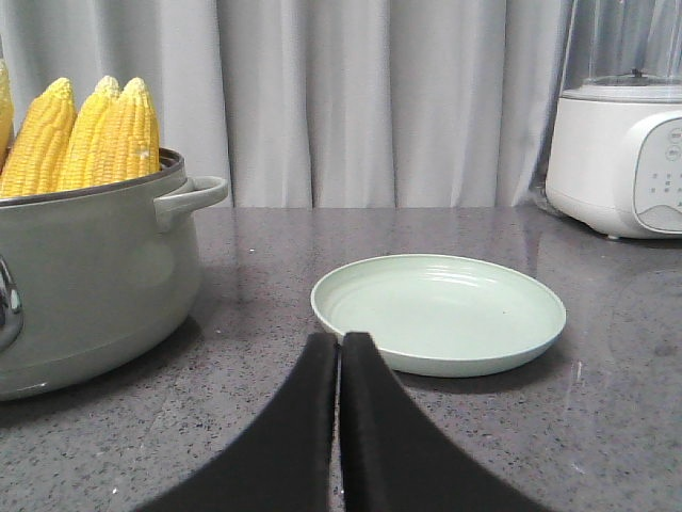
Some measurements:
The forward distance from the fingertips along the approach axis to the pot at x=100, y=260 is 19.8 cm.
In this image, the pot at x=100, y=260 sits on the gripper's left.
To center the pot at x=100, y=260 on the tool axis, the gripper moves 14.4 cm to the left and 5.7 cm down.
